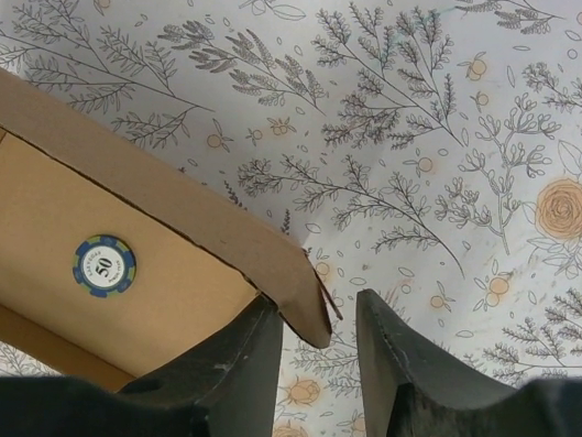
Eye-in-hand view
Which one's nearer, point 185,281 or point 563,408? point 563,408
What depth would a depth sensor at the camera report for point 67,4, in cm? 31 centimetres
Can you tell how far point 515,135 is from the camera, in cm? 30 centimetres
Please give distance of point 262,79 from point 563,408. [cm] 29 centimetres
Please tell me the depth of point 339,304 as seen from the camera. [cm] 31 centimetres
